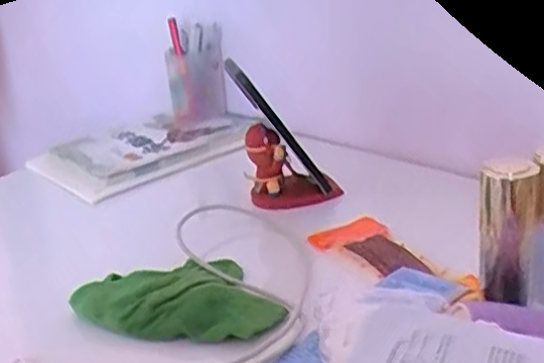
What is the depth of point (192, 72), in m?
0.959
